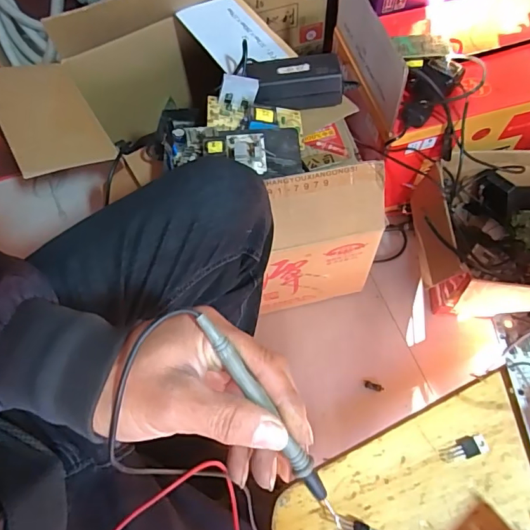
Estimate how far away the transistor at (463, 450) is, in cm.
28.8
